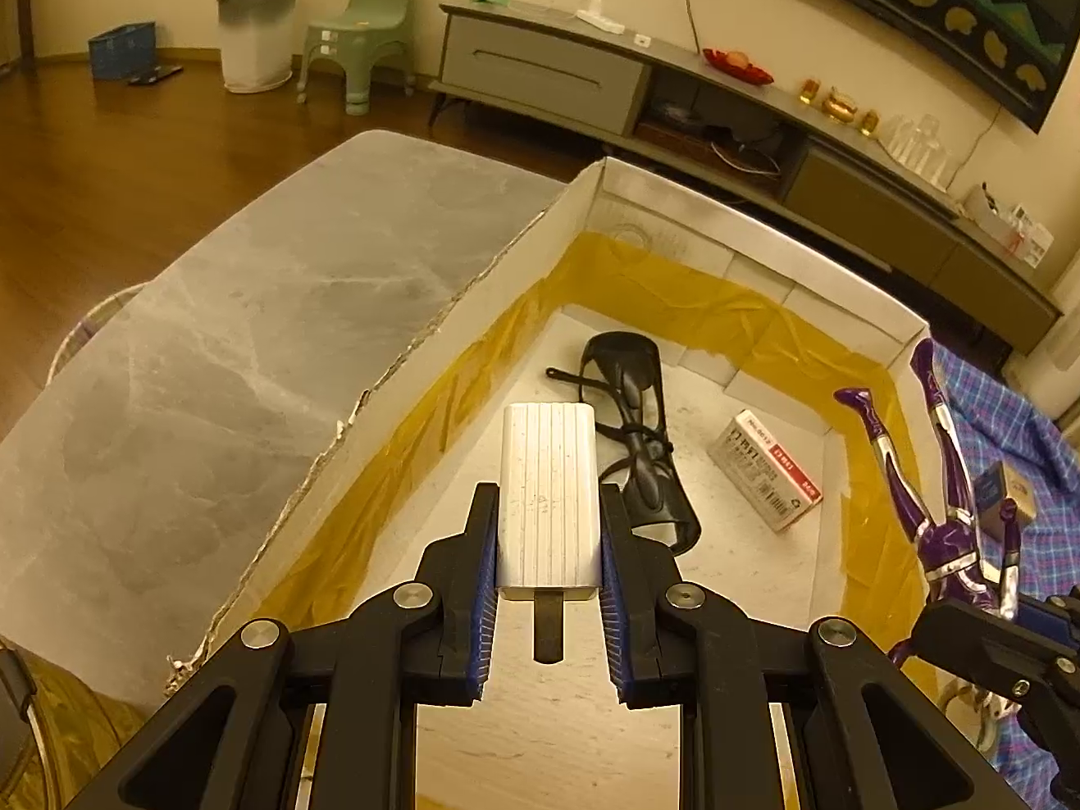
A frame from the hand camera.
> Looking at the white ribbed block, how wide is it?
~20 mm
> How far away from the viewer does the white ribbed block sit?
~105 mm
